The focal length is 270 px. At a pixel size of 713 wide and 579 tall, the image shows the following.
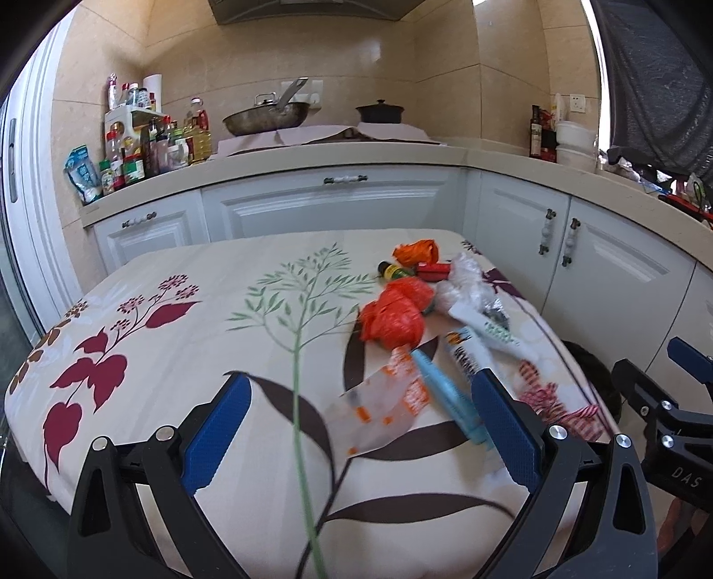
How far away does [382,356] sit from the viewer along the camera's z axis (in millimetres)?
231

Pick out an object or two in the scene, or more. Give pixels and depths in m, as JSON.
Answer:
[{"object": "crumpled orange bag", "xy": [392, 316], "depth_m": 0.215}, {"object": "small dark bottle", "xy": [392, 270], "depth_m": 0.328}, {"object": "white tube", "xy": [486, 330], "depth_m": 0.222}, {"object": "flowered tablecloth", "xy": [201, 339], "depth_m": 0.251}, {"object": "light blue packet", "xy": [446, 397], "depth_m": 0.178}]

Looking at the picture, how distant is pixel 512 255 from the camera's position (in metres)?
0.695

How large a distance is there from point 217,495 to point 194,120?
110.1cm

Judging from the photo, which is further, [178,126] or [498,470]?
[178,126]

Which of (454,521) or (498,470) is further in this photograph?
(498,470)

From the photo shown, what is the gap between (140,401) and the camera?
0.563 ft

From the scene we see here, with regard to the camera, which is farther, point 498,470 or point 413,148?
point 413,148

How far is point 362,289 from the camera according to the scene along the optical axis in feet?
1.080

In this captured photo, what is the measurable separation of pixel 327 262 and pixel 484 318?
0.808 feet

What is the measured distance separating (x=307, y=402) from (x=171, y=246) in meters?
0.686

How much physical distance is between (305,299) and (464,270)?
0.181m

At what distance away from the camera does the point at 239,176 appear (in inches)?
23.52

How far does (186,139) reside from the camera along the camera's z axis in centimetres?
70.1

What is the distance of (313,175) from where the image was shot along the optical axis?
26.22 inches

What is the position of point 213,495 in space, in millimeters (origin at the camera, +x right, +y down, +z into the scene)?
(-91, 122, 118)

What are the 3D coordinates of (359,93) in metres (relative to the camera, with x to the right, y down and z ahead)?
(-0.005, -0.966, 1.018)

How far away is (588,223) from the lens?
42.9 centimetres
